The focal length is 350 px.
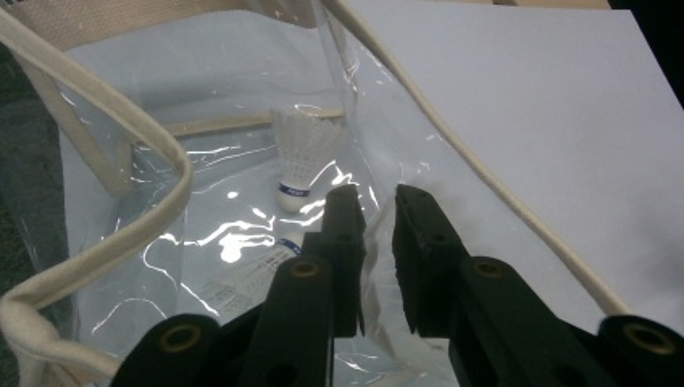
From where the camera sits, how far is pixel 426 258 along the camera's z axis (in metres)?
0.075

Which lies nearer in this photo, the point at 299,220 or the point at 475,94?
the point at 299,220

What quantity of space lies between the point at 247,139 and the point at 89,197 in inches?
4.96

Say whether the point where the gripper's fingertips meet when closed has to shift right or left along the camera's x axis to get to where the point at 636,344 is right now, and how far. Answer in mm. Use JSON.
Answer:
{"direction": "right", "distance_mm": 37}

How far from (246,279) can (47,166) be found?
6.61 inches

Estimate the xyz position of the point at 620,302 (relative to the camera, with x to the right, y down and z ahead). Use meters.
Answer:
(0.305, 0.119, 0.381)

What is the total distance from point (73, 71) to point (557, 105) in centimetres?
50.5

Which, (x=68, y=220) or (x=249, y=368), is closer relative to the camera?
(x=249, y=368)

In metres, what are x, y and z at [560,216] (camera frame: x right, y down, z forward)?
(0.251, 0.027, 0.401)

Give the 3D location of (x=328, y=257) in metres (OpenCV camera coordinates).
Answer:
(-0.003, 0.014, 0.079)

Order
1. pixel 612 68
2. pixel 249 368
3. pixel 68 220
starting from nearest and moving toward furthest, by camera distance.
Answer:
pixel 249 368 → pixel 68 220 → pixel 612 68

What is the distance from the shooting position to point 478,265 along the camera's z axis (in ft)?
0.237

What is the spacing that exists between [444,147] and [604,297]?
24.5cm

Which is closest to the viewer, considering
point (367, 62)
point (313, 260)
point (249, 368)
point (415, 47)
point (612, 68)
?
point (249, 368)

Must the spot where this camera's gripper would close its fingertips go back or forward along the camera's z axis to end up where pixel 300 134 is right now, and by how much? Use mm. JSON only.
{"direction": "forward", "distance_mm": 168}

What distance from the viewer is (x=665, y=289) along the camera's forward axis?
0.421 m

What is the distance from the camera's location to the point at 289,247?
26.1 cm

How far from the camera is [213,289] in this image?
0.263 m

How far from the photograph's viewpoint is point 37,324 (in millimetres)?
73

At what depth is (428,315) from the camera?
0.257 feet

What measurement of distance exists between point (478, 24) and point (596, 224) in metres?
0.287

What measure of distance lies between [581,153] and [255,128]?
0.403 meters

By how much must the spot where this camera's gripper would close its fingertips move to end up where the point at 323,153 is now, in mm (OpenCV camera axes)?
(-26, -42, 189)

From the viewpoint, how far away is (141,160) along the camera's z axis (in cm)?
27.4

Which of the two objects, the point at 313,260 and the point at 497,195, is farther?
the point at 497,195

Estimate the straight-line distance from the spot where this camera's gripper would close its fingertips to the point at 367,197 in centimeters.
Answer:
21.7

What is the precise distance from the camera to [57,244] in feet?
0.806
